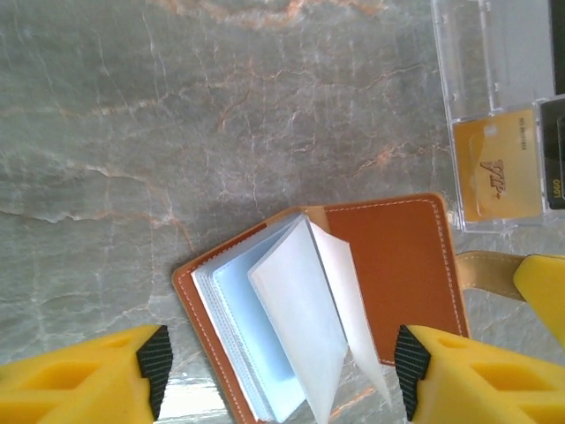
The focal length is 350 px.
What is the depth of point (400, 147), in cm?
25.6
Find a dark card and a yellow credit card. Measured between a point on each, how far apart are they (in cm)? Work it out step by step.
Dark card: pixel (554, 150), depth ≈ 28.1 cm
Yellow credit card: pixel (498, 163), depth ≈ 28.2 cm
Gap across the image ≈ 4.7 cm
Depth gap = 28.2 - 28.1 = 0.1 cm
Distance = √(gap across the image² + depth gap²) = √(4.7² + 0.1²) = 4.7 cm
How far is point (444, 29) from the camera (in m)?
0.28
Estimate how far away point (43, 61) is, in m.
0.14
